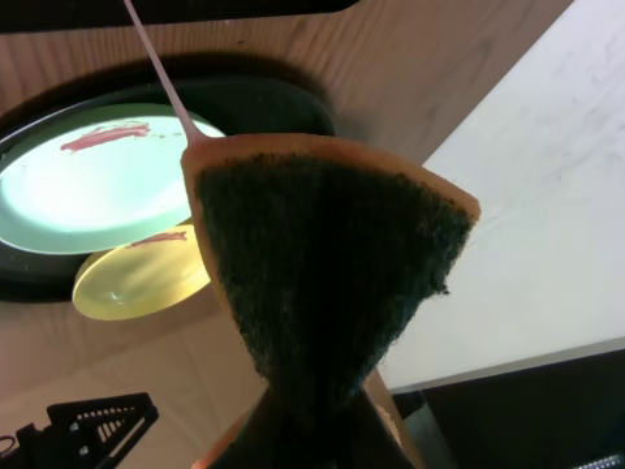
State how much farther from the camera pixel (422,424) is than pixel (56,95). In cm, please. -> 82.5 centimeters
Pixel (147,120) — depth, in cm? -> 29.0 centimeters
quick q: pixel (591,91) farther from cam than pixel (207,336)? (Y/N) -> N
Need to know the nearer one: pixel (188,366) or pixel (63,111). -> pixel (63,111)
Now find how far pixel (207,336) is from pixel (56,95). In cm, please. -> 83.6 centimeters
